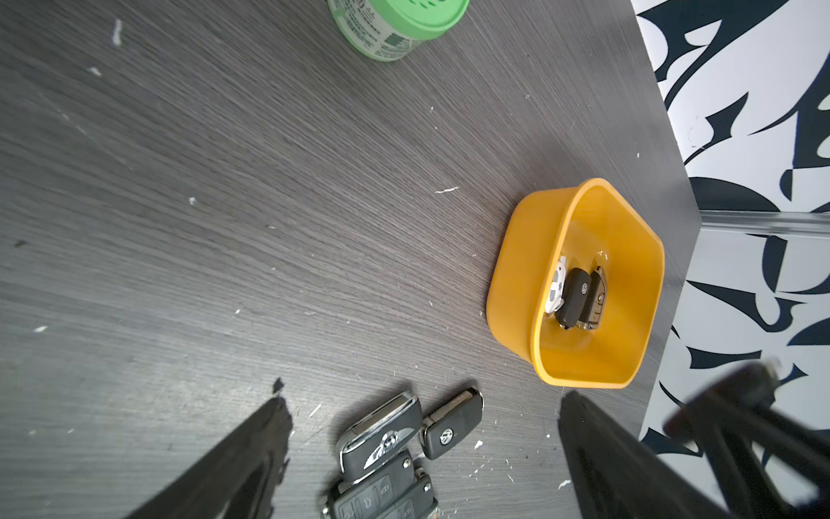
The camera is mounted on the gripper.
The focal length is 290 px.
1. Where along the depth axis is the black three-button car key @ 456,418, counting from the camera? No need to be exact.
roughly 25 cm
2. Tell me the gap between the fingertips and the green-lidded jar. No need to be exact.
roughly 17 cm
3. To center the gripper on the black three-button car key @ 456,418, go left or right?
right
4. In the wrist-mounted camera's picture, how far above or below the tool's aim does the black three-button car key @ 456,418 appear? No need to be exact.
14 cm down
